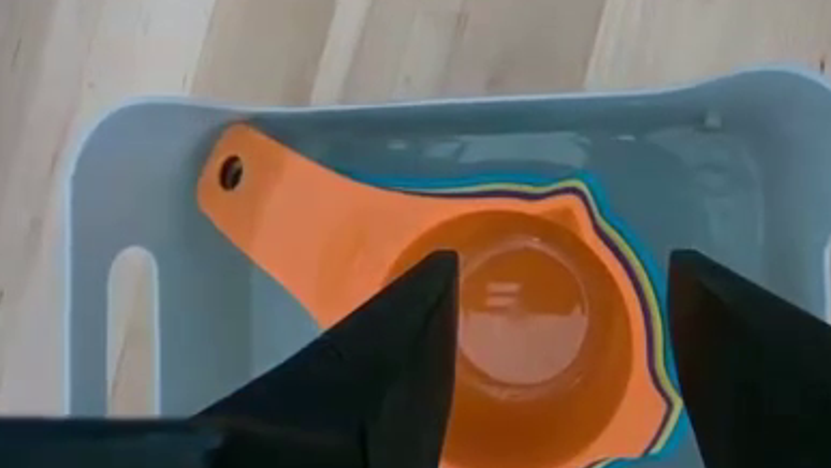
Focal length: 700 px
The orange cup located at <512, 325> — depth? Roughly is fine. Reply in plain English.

Close to 17 cm.

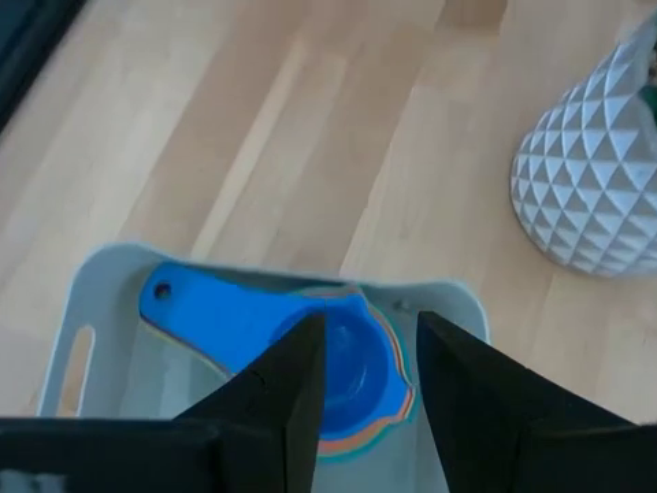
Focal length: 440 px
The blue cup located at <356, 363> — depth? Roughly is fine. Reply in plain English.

Close to 22 cm.

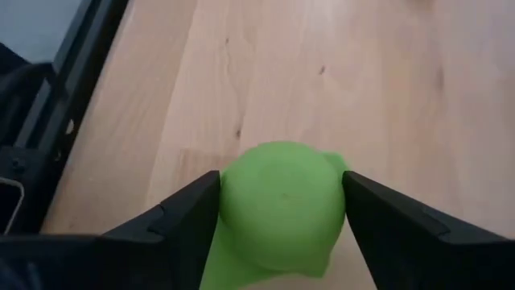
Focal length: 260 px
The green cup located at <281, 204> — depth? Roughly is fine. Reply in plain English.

Close to 9 cm.

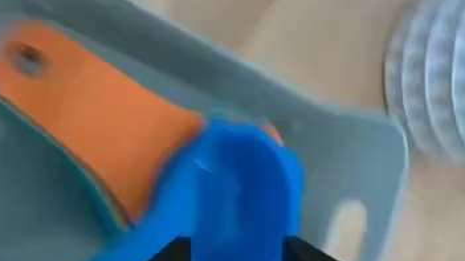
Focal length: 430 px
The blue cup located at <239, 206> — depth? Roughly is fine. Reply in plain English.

Close to 16 cm.

